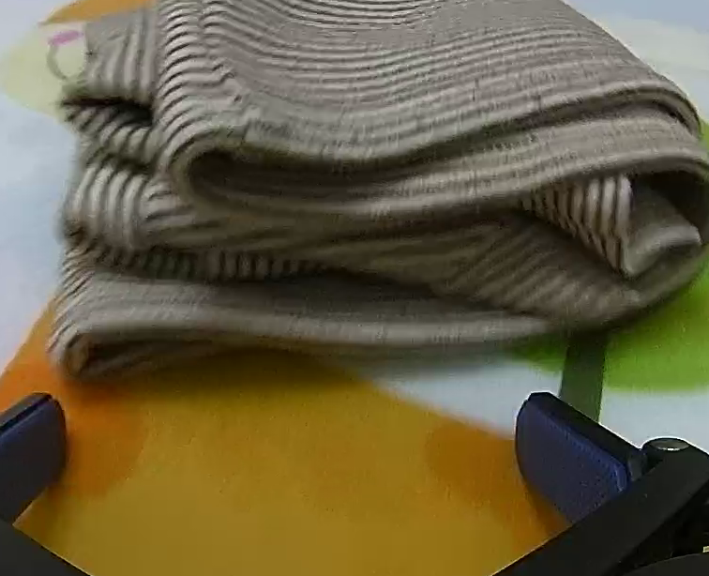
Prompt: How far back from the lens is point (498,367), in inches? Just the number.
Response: 6.7

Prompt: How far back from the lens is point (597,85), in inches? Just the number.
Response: 6.1

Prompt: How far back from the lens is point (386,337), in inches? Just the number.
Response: 6.4

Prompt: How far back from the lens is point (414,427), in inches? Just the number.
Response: 6.2

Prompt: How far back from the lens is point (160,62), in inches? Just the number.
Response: 5.3

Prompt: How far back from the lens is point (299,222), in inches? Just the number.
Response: 5.8

